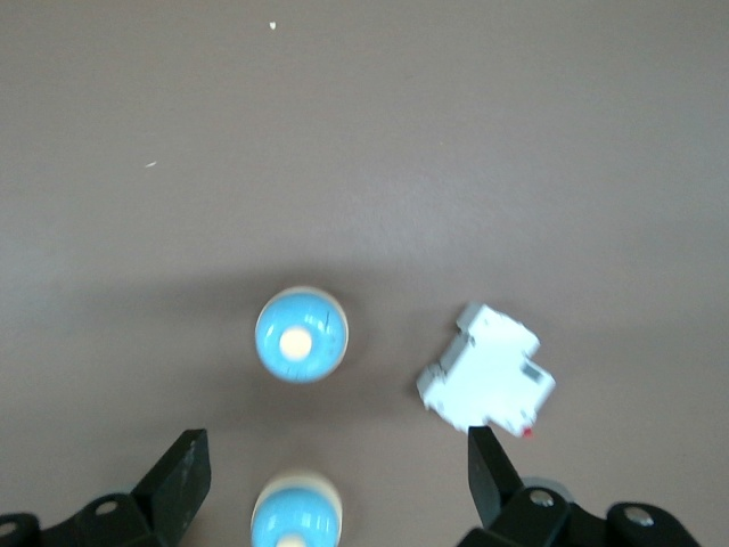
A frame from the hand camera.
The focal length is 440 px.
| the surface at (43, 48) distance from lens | 297 millimetres |
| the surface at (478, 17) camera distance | 303 millimetres |
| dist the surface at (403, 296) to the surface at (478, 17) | 201 millimetres |
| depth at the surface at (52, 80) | 298 millimetres |
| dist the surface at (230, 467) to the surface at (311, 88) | 273 millimetres |
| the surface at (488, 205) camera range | 309 millimetres |
